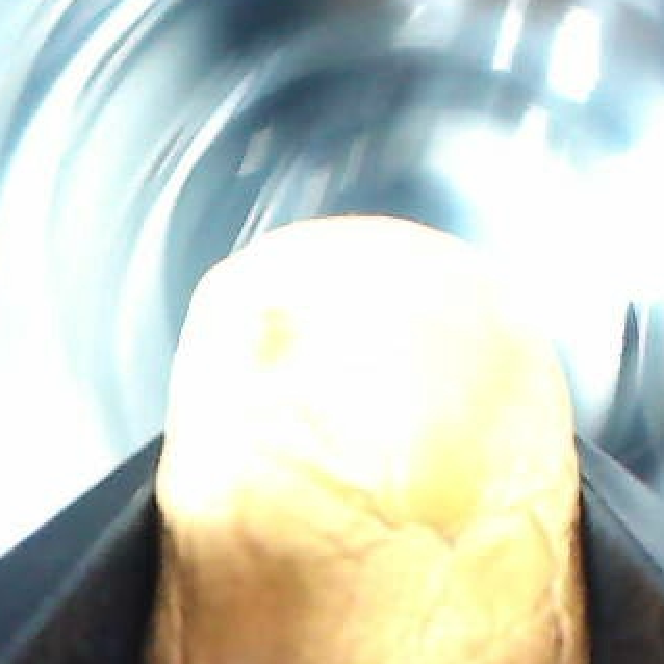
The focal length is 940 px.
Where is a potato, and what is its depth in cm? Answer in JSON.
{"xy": [373, 573], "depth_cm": 9.1}
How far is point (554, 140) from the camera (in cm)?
30.4
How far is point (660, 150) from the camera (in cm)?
28.7
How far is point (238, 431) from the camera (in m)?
0.099
